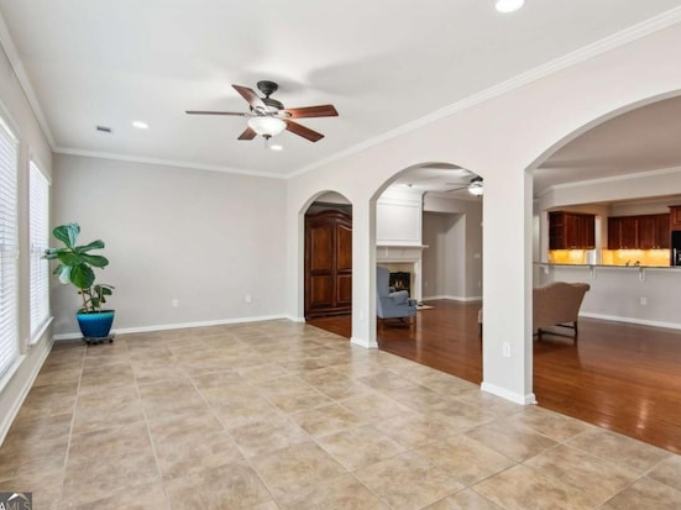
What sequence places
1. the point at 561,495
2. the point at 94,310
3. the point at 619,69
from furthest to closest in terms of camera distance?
1. the point at 94,310
2. the point at 619,69
3. the point at 561,495

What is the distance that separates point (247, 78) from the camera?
3.30 m

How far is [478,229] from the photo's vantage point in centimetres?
1051

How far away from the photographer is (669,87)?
92.7 inches

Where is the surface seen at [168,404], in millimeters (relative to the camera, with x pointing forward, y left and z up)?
(3341, 1445, -1261)

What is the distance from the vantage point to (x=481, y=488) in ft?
6.96

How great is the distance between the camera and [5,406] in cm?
286

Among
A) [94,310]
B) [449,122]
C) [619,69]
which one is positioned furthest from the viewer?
[94,310]

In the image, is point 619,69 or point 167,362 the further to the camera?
point 167,362

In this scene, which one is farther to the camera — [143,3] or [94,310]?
[94,310]

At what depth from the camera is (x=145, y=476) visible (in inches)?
89.9

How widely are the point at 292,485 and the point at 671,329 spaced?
7161 millimetres

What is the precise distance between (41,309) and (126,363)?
51.1 inches

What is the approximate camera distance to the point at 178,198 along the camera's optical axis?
644 centimetres

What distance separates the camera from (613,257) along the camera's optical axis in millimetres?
9391

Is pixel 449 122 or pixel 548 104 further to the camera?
pixel 449 122

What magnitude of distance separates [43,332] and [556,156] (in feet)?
22.9

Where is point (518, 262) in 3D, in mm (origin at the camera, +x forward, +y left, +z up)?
(3289, -1509, -62)

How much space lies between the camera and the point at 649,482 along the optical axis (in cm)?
215

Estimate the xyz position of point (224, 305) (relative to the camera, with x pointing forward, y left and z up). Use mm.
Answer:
(6849, 2008, -878)

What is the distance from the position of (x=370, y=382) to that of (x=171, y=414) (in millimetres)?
1779

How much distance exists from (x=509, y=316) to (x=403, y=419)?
1.28 m

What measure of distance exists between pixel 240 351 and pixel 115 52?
11.4 feet
